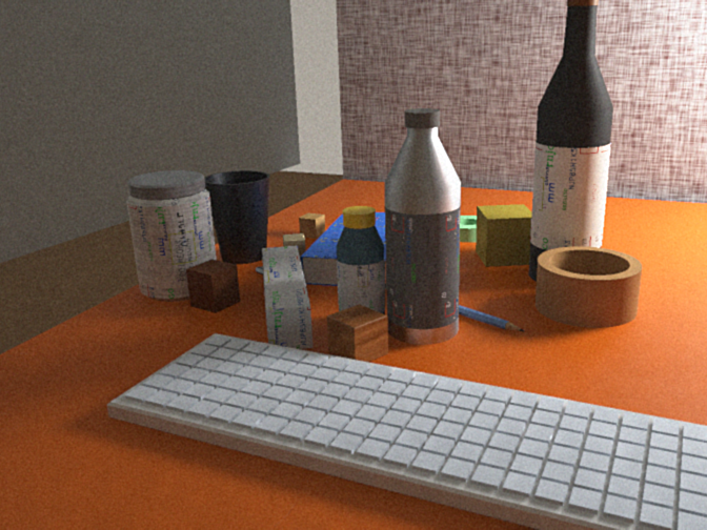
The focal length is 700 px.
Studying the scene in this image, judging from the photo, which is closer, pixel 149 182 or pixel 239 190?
pixel 149 182

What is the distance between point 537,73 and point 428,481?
2.787 feet

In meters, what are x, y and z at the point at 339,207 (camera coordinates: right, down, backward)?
(-0.022, -0.089, -1.084)

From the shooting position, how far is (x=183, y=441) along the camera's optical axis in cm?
49.4

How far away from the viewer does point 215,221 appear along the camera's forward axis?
32.92 inches

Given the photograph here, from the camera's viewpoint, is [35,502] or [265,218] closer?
[35,502]

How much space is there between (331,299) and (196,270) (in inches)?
5.54

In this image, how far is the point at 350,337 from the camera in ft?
1.900

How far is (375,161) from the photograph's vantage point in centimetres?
126.4

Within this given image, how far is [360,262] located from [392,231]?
0.046 m

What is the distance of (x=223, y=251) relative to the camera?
849 mm

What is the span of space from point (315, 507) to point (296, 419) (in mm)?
76

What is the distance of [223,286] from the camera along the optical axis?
710 millimetres

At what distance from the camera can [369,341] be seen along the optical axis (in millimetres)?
588

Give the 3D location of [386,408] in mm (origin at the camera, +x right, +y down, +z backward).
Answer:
(24, 102, -494)

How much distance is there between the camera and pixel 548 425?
46.3 cm

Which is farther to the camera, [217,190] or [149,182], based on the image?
[217,190]
